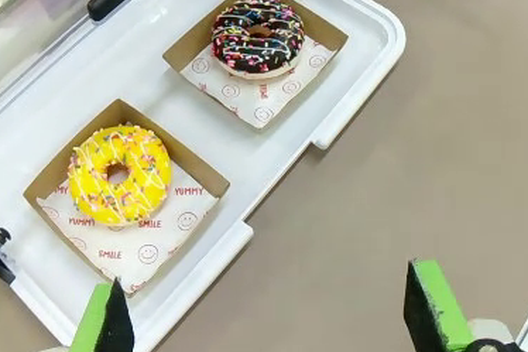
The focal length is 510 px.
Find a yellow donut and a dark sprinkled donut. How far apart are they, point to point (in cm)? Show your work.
Yellow donut: pixel (116, 204), depth ≈ 42.6 cm
Dark sprinkled donut: pixel (257, 34), depth ≈ 49.8 cm
Offset across the image ≈ 19.9 cm
Depth offset = 49.8 − 42.6 = 7.2 cm
Total distance = √(offset across the image² + depth offset²) = √(19.9² + 7.2²) = 21.2 cm
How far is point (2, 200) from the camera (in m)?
0.45
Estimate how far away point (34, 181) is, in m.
0.44
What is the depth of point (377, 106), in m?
0.51
